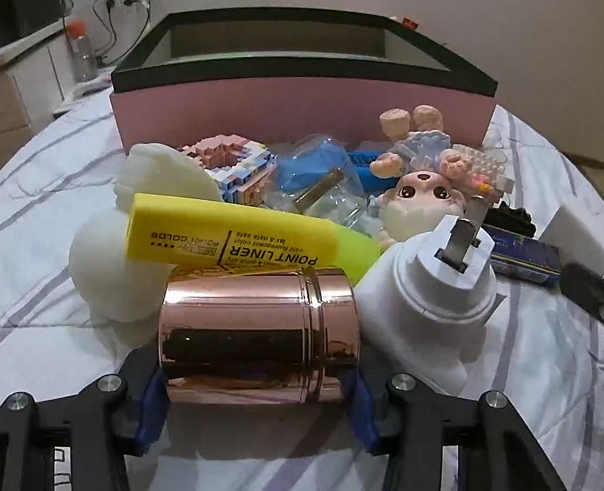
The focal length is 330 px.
Say the depth of the spot at (x=388, y=381). I need it in centimetres. Return JSON.
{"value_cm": 8.3}

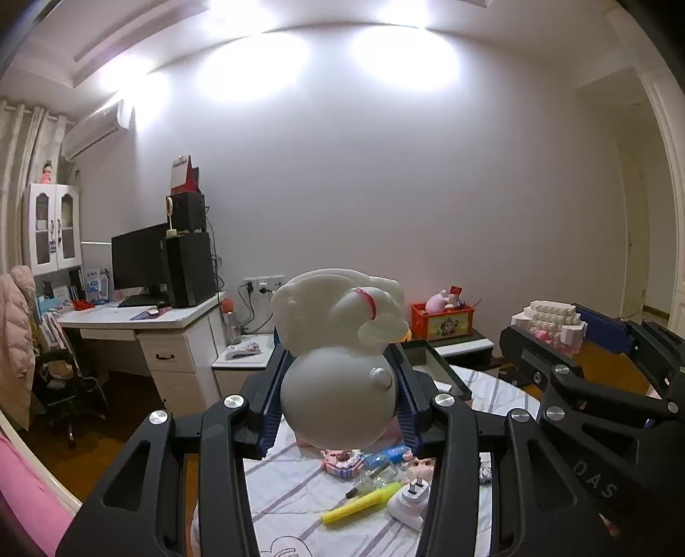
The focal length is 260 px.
Say the depth of the spot at (x=258, y=368). I need it in centimetres. Return JSON.
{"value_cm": 114.6}

